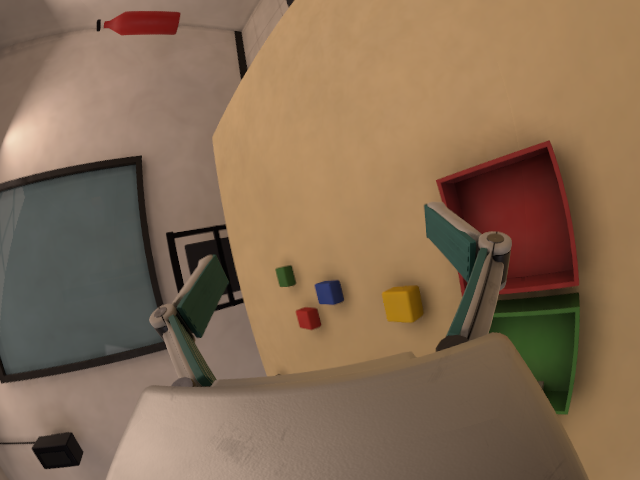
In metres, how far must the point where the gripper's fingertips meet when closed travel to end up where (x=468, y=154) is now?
0.212

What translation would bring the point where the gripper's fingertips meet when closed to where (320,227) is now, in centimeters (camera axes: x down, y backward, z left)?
(-2.7, -32.7, -0.1)

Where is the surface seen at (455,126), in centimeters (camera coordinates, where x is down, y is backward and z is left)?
(-13.2, -25.8, -15.8)

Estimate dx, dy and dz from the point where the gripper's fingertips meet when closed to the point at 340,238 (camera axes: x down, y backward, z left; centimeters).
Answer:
(-0.6, -28.6, -3.6)

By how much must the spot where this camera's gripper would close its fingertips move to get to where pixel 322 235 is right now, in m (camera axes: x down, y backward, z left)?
(-0.012, -0.326, -0.004)

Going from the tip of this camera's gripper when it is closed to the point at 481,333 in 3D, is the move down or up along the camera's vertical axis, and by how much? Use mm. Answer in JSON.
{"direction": "down", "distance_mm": 27}

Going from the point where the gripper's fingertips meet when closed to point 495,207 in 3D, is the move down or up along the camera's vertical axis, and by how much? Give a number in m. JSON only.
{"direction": "up", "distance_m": 0.039}

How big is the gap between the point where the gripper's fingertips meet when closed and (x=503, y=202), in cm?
20.8

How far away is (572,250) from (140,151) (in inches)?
88.72

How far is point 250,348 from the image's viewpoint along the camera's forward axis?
186.6cm

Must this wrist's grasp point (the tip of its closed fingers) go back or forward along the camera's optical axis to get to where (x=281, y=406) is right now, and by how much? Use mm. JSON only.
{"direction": "back", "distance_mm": 127}

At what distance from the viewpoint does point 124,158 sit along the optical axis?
1479 mm

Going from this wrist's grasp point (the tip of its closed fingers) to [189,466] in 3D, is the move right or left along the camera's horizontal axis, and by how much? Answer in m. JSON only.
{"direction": "left", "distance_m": 0.026}

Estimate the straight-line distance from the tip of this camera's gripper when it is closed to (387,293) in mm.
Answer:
213

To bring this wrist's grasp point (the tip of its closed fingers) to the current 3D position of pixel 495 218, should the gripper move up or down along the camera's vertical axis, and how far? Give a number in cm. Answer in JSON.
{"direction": "up", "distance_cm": 2.7}

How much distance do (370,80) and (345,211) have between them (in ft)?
0.713

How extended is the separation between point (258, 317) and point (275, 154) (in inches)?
22.09

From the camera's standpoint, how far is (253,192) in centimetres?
72.0

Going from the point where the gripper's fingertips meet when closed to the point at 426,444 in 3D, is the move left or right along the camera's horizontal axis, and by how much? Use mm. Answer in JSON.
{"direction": "right", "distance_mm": 17}

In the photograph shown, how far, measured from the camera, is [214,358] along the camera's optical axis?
1691 millimetres
